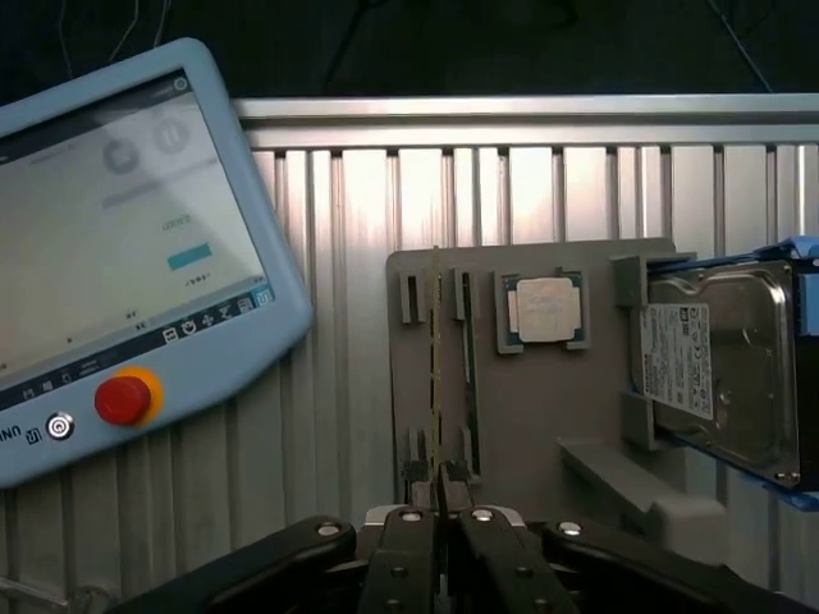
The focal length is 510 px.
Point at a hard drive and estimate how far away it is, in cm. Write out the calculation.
Position in the image: (726, 351)
Endpoints: (725, 259), (725, 461)
Span in pixels = 461 − 259 = 202 px
Real span ≈ 10.4 cm
Distance = focal length × real span / span in pixels = 510 × 10.4 / 202 = 26.3 cm
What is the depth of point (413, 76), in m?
1.16
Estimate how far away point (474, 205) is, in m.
0.36
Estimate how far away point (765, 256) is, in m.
0.23
